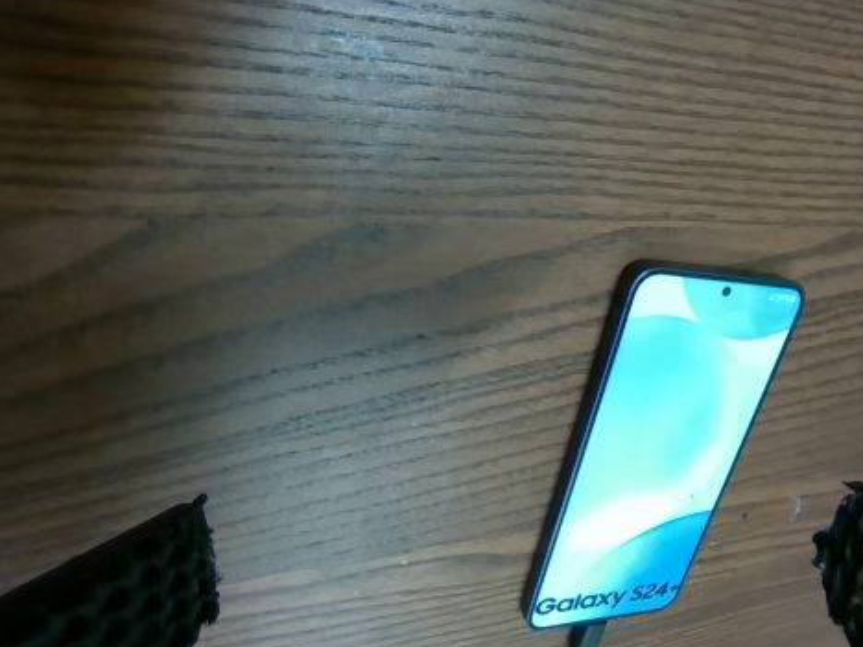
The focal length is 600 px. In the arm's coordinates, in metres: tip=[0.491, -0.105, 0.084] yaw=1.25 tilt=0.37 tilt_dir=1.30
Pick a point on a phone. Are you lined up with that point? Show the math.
Phone: pixel (699, 325)
Where the gripper would land: (387, 318)
Error right in the image ≈ 0.103 m
Error up in the image ≈ -0.015 m
Image right, in the arm's axes = (cos(yaw), sin(yaw)) = (cos(1.25), sin(1.25)) = (0.315, 0.949)
Image up, in the arm's axes = (-sin(yaw), cos(yaw)) = (-0.949, 0.315)
Move = error right * image right + error up * image up = 0.103 * (0.315, 0.949) + (-0.015) * (-0.949, 0.315) = (0.047, 0.093) m
New position = tip + move = (0.491, -0.105) + (0.047, 0.093) = (0.538, -0.012) m
Length of the move = sqrt(0.047^2 + 0.093^2) = 0.104 m
Lined up (within 0.02 m)? 0.104 >= 0.02, so no
